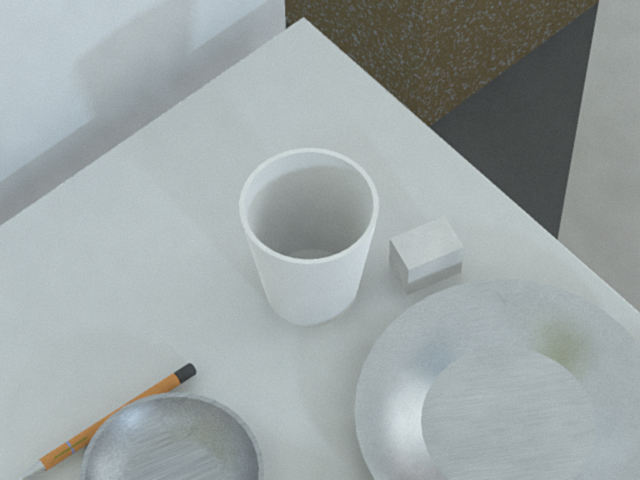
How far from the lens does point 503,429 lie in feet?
3.69

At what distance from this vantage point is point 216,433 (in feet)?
3.67

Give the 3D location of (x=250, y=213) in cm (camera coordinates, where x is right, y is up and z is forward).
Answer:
(-4.1, 1.6, 112.5)

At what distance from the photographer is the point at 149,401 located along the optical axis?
1119mm

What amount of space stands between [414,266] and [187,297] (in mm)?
143

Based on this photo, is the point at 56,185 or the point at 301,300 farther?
the point at 56,185

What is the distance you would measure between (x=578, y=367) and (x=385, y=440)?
128 millimetres

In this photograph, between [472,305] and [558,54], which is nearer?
[472,305]

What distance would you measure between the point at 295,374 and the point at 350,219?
100mm

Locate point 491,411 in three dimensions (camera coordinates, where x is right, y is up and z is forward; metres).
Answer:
(0.102, -0.102, 1.131)

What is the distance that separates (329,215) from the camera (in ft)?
3.83

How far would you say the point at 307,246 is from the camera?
119.3 cm

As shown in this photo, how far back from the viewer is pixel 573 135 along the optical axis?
2386 mm

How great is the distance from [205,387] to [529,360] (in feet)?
0.64

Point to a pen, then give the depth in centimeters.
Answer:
(91, 430), 112.3 centimeters

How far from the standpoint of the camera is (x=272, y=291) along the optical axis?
3.749 ft

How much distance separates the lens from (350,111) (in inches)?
49.52
